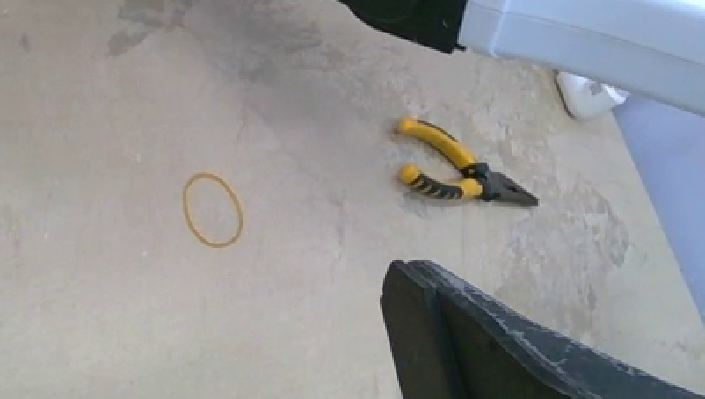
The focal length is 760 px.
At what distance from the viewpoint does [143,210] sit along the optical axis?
412 mm

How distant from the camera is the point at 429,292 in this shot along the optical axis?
0.138 meters

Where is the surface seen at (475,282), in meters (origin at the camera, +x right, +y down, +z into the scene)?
(0.088, 0.060, 0.590)

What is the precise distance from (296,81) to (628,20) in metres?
0.248

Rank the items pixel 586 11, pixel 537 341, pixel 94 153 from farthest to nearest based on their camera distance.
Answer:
pixel 94 153 > pixel 586 11 > pixel 537 341

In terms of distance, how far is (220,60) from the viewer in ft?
1.605

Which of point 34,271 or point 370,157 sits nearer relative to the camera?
point 34,271

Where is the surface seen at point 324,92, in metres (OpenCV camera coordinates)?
(-0.022, -0.077, 0.546)

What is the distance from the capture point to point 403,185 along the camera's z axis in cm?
57.2

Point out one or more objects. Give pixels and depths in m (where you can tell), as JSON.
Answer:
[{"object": "pliers", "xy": [466, 187], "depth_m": 0.601}, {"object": "rubber ring", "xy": [213, 211]}]

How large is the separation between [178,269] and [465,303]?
0.311 meters

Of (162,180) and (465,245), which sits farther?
(465,245)

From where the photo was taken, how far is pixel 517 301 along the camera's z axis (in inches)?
24.27

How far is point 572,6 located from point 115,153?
0.244 m

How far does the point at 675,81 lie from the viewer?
0.345 metres

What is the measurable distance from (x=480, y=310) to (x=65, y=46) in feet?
1.169

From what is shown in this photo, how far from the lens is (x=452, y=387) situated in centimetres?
12.4

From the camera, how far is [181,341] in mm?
403
